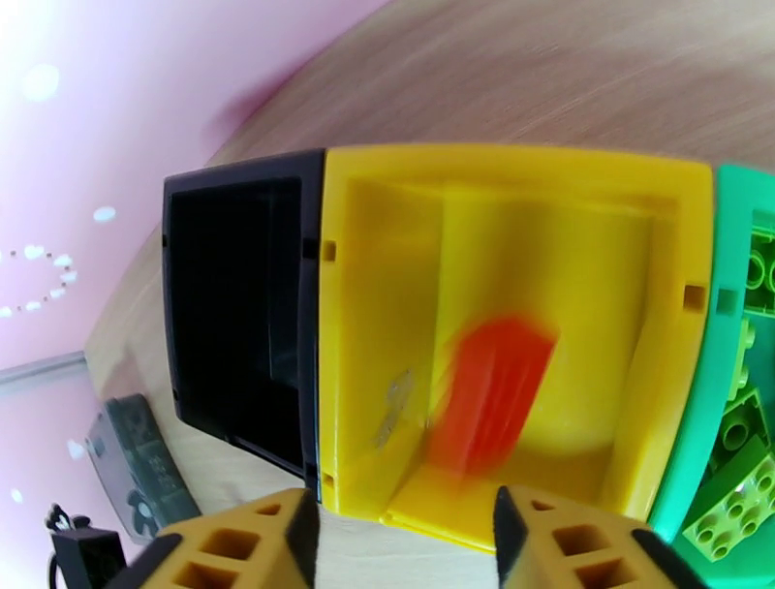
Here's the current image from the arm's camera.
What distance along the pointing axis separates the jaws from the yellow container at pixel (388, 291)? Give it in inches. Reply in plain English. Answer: The forward distance from the fingertips along the tool axis to the yellow container at pixel (388, 291) is 3.4 inches.
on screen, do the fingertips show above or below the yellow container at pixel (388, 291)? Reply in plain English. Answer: The fingertips appear below the yellow container at pixel (388, 291) in the photo.
